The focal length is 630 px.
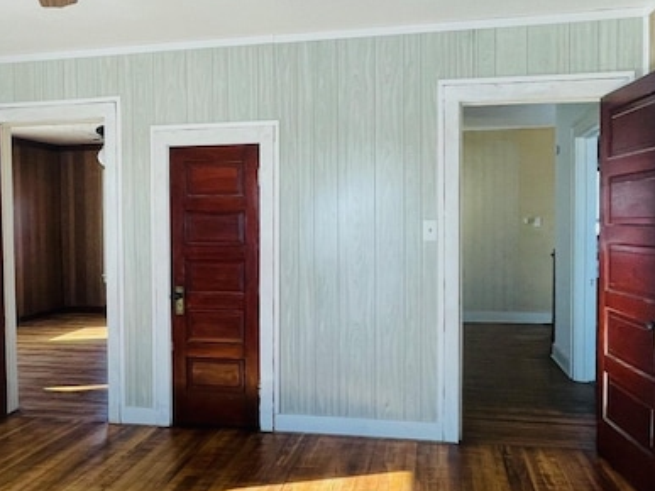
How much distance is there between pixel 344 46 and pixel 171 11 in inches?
43.0

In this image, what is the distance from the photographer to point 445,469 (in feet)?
11.6

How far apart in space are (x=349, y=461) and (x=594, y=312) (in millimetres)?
2895

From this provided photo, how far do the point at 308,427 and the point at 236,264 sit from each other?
116cm

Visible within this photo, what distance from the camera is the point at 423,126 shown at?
3926 millimetres

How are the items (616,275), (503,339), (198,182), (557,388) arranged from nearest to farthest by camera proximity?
(616,275), (198,182), (557,388), (503,339)

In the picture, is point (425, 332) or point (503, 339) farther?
point (503, 339)

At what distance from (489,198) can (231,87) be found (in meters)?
5.41

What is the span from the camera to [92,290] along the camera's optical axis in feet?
30.9

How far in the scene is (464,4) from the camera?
11.6 ft

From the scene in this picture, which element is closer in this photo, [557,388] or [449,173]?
[449,173]

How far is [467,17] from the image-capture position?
378 cm

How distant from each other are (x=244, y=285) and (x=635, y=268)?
2279mm

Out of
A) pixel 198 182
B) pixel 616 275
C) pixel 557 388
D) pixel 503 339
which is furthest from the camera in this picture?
pixel 503 339

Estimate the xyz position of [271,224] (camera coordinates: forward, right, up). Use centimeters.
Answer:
(409, -37, 14)

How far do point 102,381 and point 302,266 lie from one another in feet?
7.99

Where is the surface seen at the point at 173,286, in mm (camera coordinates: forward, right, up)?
(4217, -1043, -280)

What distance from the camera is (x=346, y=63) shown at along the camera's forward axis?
3990 mm

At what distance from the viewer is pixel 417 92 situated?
393 cm

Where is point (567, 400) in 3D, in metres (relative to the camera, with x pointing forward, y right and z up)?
(4.91, 1.81, -1.18)

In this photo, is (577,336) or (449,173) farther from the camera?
(577,336)

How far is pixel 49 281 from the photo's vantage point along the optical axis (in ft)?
30.0

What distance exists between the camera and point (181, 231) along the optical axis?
4.20 m
